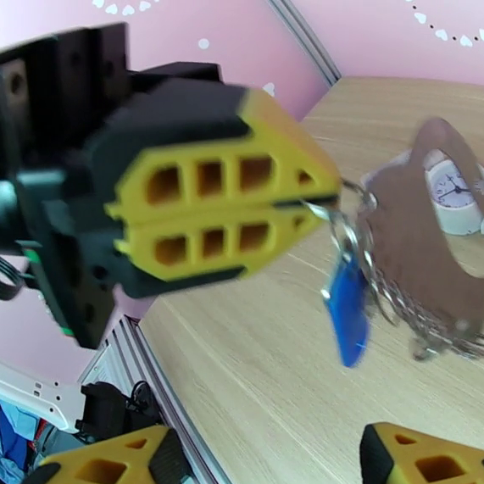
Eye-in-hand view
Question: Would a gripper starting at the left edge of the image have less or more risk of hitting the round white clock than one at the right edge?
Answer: less

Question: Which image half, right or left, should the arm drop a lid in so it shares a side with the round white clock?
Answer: right

